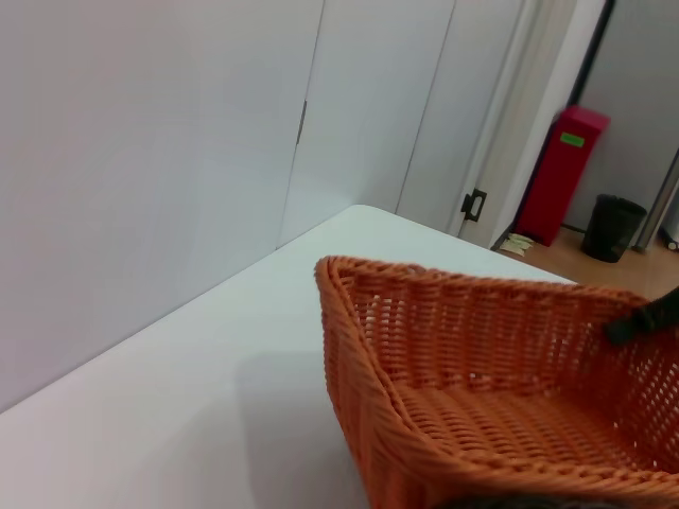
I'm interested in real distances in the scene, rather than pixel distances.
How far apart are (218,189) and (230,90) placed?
87 mm

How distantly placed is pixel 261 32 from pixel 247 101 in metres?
0.056

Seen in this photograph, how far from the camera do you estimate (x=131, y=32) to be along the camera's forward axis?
397mm

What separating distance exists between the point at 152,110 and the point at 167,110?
1.5 centimetres

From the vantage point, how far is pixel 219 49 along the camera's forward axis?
47.8 centimetres

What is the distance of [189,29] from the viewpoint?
44.2cm

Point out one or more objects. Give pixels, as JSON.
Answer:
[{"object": "black bin", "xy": [614, 225]}, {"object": "red bin", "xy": [562, 175]}]

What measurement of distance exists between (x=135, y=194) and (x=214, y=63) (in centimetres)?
11.4

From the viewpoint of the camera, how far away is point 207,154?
51.9cm

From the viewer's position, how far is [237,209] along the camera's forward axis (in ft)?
1.979

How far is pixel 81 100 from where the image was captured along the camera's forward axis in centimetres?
38.5

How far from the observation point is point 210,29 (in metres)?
0.461

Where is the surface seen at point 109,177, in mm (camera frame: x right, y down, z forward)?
(-147, -53, 431)

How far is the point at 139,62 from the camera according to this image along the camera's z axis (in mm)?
413

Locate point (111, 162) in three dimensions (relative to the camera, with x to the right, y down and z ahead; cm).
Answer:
(-14.4, -6.2, 42.6)
